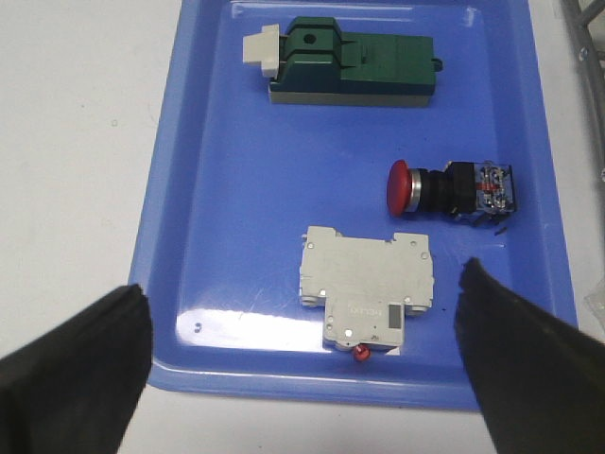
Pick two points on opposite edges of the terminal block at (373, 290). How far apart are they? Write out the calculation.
Actual size ≈ 7.6 cm
Opposite edges: (299, 285), (432, 295)
Size in pixels = √((432 - 299)² + (295 - 285)²) = 133 px
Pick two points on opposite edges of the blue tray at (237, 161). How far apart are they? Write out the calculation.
Actual size ≈ 26.2 cm
Opposite edges: (145, 205), (558, 205)
Size in pixels = 558 - 145 = 413 px
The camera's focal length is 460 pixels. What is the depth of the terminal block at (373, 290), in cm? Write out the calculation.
Distance = focal length × actual size / size in pixels = 460 × 7.6 / 133 = 26.3 cm
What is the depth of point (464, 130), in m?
0.344
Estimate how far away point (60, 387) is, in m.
0.069
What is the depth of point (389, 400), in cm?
25.5
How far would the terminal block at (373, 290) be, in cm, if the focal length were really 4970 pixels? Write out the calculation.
Distance = focal length × actual size / size in pixels = 4970 × 7.6 / 133 = 284.0 cm
